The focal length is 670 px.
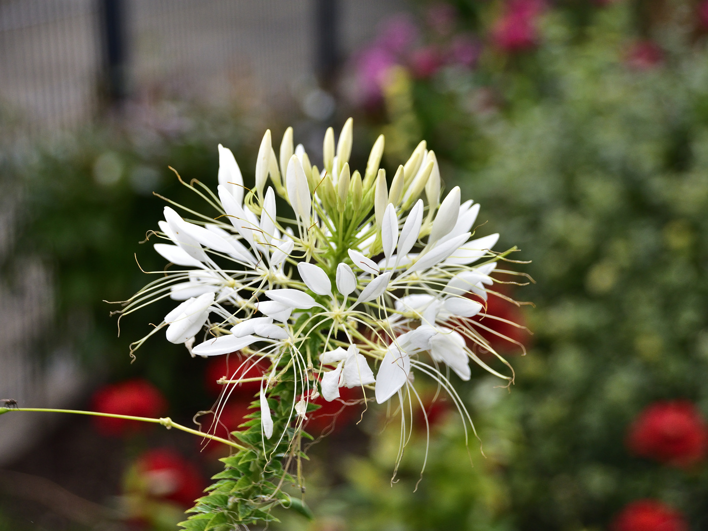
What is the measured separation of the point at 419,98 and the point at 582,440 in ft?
8.65

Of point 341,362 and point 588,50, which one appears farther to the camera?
point 588,50

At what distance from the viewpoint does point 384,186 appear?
28.1 inches

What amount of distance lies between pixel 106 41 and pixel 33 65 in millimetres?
467

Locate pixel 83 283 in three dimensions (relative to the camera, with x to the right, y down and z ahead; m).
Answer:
(-1.24, 0.08, 3.07)

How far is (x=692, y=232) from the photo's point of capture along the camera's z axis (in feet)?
8.78

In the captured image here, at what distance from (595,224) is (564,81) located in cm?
131

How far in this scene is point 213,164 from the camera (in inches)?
131

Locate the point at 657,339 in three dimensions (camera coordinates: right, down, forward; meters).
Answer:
(1.13, 0.28, 2.48)

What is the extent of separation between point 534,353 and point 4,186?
2.48 meters

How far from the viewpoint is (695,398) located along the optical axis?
2442mm

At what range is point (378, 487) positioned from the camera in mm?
2295

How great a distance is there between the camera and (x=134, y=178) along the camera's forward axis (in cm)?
313

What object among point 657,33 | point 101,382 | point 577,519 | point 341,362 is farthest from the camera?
point 657,33

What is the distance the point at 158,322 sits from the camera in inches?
127

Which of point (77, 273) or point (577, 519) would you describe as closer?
point (577, 519)

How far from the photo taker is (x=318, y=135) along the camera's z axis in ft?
17.1

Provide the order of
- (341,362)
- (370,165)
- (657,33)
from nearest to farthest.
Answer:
1. (341,362)
2. (370,165)
3. (657,33)

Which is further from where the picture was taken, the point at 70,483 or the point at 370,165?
the point at 70,483

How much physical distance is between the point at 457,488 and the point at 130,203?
1994 mm

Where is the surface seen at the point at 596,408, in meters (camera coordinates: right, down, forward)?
(0.91, 0.54, 2.51)

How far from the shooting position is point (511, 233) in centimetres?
312

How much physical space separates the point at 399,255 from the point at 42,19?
11.2ft
